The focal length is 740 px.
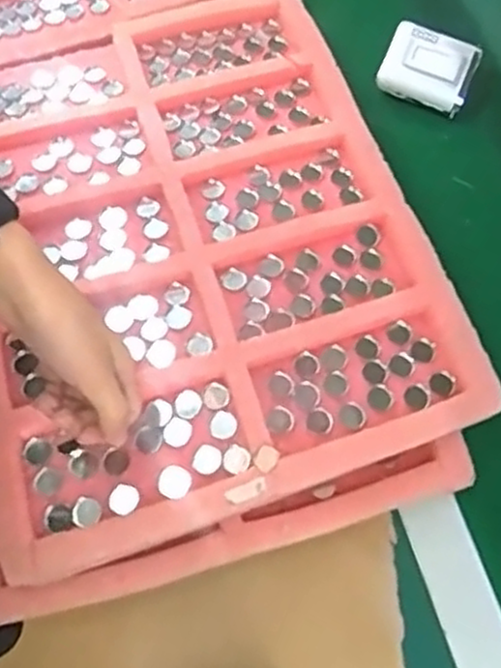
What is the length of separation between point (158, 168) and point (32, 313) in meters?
0.217

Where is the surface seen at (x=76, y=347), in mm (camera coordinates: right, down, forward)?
(-94, 5, 411)

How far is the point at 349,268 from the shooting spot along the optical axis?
0.553m

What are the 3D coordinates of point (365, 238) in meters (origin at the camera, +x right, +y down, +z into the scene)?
(0.089, -0.076, 0.563)

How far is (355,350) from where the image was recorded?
52.9 cm

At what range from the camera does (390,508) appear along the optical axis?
0.516m

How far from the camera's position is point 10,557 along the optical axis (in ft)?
1.547

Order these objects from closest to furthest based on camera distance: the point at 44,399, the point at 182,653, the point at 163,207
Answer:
the point at 44,399, the point at 182,653, the point at 163,207

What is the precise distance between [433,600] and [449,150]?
383 mm

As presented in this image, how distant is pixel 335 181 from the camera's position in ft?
1.926

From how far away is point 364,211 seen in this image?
1.826 feet

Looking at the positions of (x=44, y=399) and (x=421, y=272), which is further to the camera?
(x=421, y=272)

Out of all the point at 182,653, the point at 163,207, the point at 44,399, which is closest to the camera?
the point at 44,399

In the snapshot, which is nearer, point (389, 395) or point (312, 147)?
point (389, 395)

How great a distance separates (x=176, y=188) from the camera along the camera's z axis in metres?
0.565

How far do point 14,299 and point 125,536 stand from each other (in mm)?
167

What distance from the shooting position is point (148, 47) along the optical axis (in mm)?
634

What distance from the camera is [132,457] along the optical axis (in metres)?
0.498

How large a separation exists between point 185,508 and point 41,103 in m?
0.361

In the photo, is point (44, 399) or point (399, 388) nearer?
point (44, 399)

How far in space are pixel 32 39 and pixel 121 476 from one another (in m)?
0.407

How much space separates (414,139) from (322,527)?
0.372m

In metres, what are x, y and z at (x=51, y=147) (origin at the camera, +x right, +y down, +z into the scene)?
(-0.164, -0.156, 0.604)
